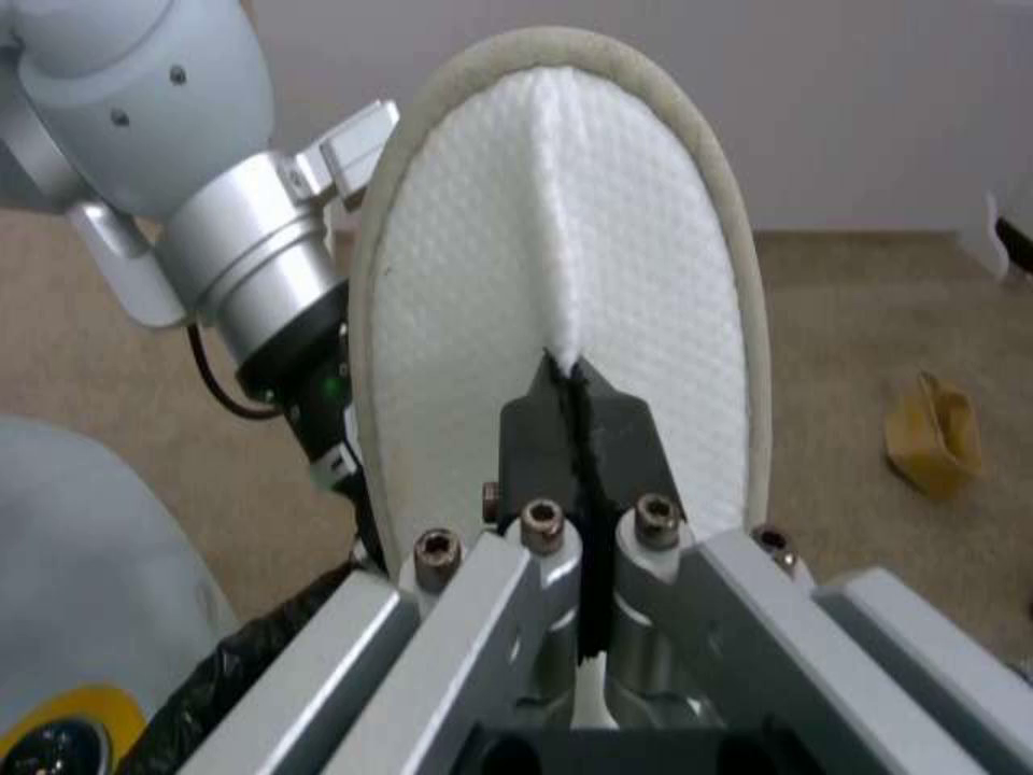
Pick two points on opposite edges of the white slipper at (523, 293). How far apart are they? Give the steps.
True size: about 11.5 cm
Edge pixels: (349, 313), (757, 268)
Size in the image = sqrt((757 - 349)^2 + (313 - 268)^2) = 410 px
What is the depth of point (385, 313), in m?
0.149
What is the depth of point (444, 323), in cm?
14.6
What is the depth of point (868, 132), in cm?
114.7
